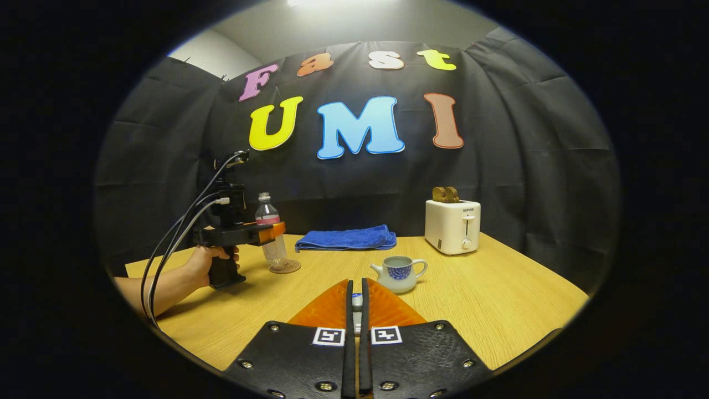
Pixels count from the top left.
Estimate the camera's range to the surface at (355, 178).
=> 26.9 in
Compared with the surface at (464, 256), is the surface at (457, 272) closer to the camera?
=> yep
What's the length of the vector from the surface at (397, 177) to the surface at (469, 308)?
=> 22.1 in
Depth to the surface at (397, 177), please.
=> 26.0 in
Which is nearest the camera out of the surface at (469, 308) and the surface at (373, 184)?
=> the surface at (469, 308)
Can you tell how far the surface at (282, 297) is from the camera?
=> 11.3 in
